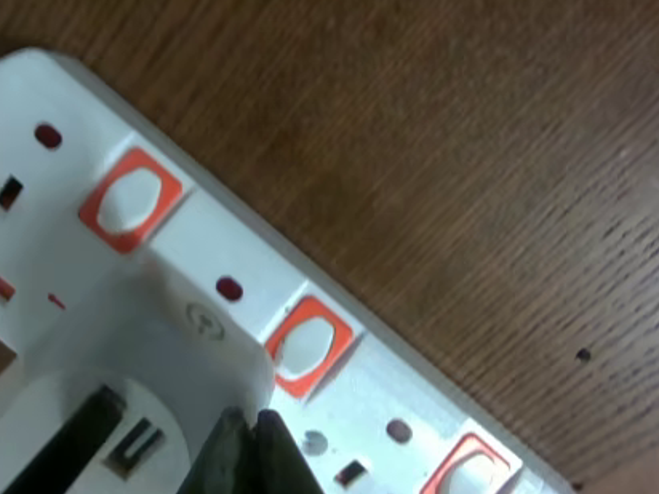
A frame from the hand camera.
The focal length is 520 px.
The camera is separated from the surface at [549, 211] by 5.7 inches.
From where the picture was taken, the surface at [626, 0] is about 5.2 inches away.
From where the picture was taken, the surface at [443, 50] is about 5.3 inches away.
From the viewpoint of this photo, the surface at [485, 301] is 5.9 inches away.
